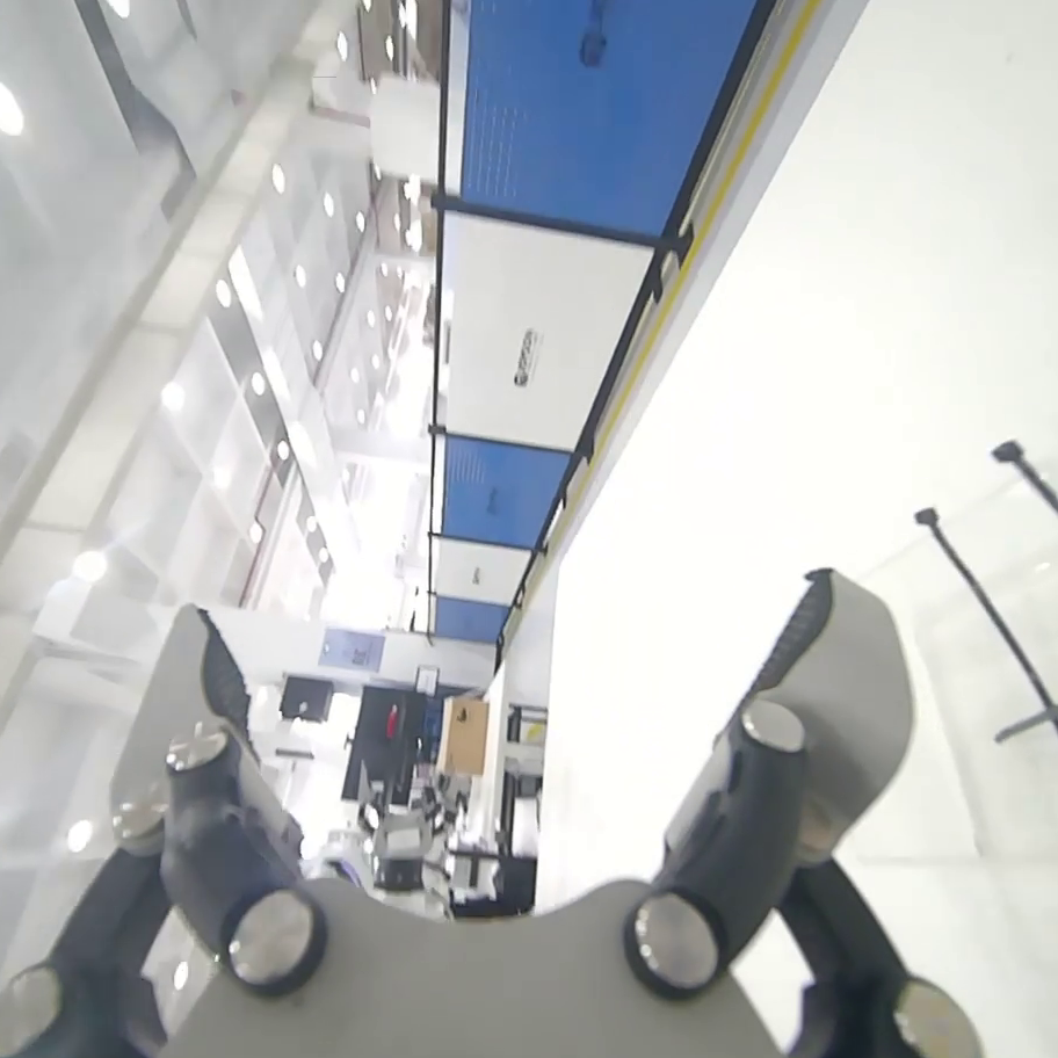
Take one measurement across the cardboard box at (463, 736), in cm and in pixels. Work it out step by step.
Real size ≈ 29.8 cm
Edge pixels: (460, 773), (468, 697)
Size in pixels = √((468 − 460)² + (773 − 697)²) = 76 px
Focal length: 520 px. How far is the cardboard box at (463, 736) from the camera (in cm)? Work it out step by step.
Depth = focal length × real size / size in pixels = 520 × 29.8 / 76 = 203.9 cm
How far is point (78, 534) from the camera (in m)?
5.041
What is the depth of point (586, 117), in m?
1.914
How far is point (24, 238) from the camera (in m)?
4.694
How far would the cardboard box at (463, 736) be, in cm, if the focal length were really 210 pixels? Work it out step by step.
Depth = focal length × real size / size in pixels = 210 × 29.8 / 76 = 82.3 cm
